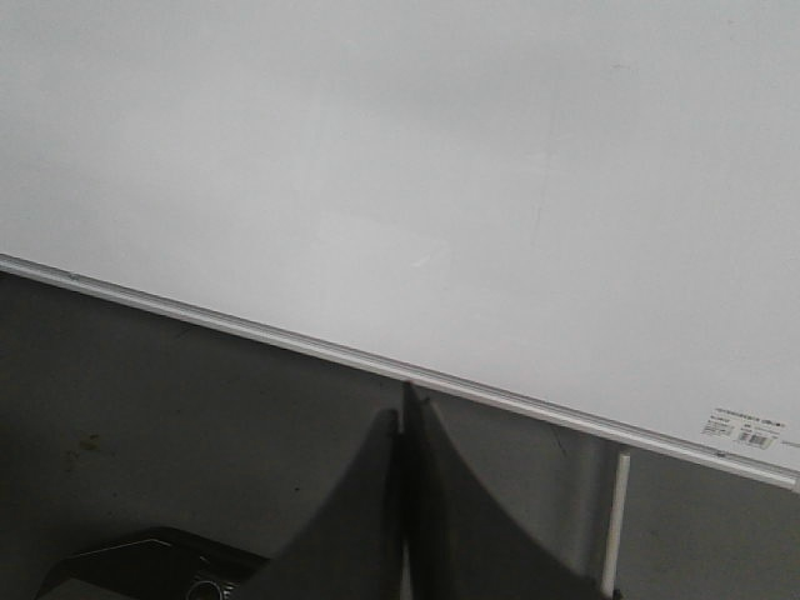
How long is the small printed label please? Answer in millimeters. 48 mm.
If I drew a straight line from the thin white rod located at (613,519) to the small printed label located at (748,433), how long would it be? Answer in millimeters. 613 mm.
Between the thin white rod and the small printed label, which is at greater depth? The thin white rod.
